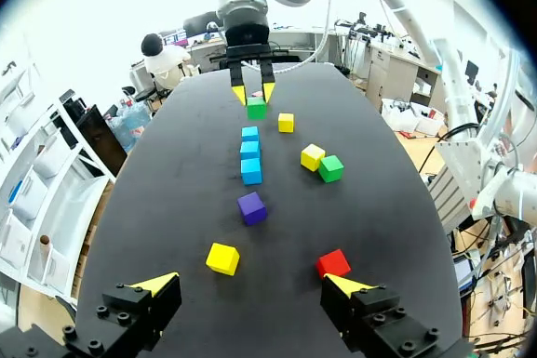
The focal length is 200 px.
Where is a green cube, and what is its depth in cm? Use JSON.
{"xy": [330, 168], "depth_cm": 28.5}
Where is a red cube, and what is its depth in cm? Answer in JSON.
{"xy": [332, 263], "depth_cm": 20.8}
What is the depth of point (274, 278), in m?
0.236
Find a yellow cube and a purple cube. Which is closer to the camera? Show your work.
Yellow cube: pixel (223, 257), depth ≈ 23.1 cm
Purple cube: pixel (252, 207), depth ≈ 26.5 cm
Comparison: 23.1 < 26.5
Answer: yellow cube
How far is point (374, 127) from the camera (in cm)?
37.9
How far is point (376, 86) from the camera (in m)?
1.484
